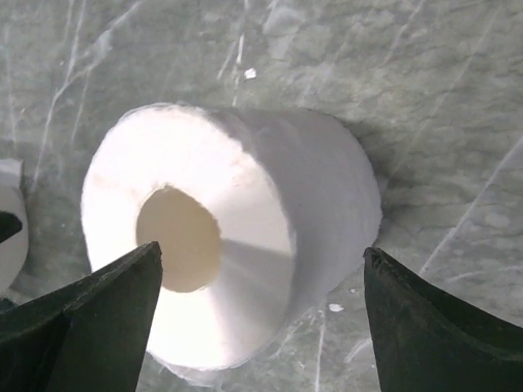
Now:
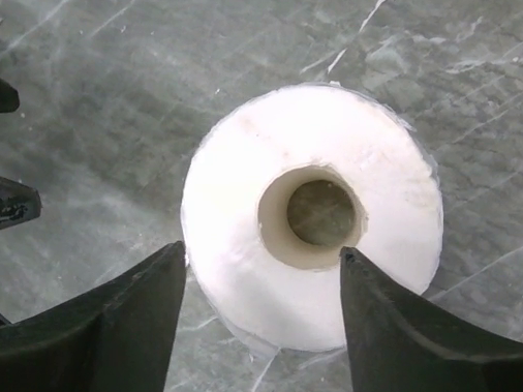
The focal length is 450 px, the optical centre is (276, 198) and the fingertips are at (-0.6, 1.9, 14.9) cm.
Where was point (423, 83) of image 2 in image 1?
[325, 21]
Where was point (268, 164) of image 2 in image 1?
[126, 207]
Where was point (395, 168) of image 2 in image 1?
[214, 158]
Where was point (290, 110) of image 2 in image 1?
[120, 150]
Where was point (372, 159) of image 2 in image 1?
[194, 160]
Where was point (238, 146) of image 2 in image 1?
[100, 202]
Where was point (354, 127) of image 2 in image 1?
[168, 138]
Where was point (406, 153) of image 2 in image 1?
[215, 139]
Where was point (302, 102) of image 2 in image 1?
[127, 138]
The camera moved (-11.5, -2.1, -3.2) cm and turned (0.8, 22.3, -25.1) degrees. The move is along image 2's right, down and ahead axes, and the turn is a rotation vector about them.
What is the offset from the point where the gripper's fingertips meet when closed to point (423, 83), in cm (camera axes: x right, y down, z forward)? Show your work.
Match in image 1: (325, 21)
Lens distortion: small
With the camera's turn undone = (325, 21) rotated by (-0.8, -22.3, 25.1) degrees = (223, 27)
Parallax in x = 223 - 423 = -200 px
Pixels from centre = 223 - 276 = -53 px
Depth = (focal length * move right - pixels from centre * move ahead) / parallax = (450 * (-11.5) - (-53) * (-3.2)) / (-200) = (-5175 - 169.6) / (-200) = -5344.6 / (-200) = 26.7 cm
Right of the camera = (x - centre x) * depth / focal length = (423 - 276) * 26.7 / 450 = 8.7 cm
Down from the camera = (y - centre y) * depth / focal length = (83 - 198) * 26.7 / 450 = -6.8 cm
From the fingertips = (right, down, depth) - fingertips = (8.7, -6.8, 26.7) - (-0.6, 1.9, 14.9) = (9.3, -8.7, 11.8) cm
Would the fingertips close on that exact spot? no
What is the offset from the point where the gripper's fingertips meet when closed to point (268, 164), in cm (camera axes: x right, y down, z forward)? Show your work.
Match in image 1: (126, 207)
Lens distortion: small
With the camera's turn undone = (126, 207) rotated by (-0.8, -22.3, 25.1) degrees = (-92, 91)
Parallax in x = -92 - 268 = -360 px
Pixels from centre = -92 - 276 = -368 px
Depth = (focal length * move right - pixels from centre * move ahead) / parallax = (450 * (-11.5) - (-368) * (-3.2)) / (-360) = (-5175 - 1177.6) / (-360) = -6352.6 / (-360) = 17.6 cm
Right of the camera = (x - centre x) * depth / focal length = (268 - 276) * 17.6 / 450 = -0.3 cm
Down from the camera = (y - centre y) * depth / focal length = (164 - 198) * 17.6 / 450 = -1.3 cm
From the fingertips = (right, down, depth) - fingertips = (-0.3, -1.3, 17.6) - (-0.6, 1.9, 14.9) = (0.3, -3.2, 2.7) cm
Would the fingertips close on that exact spot? no
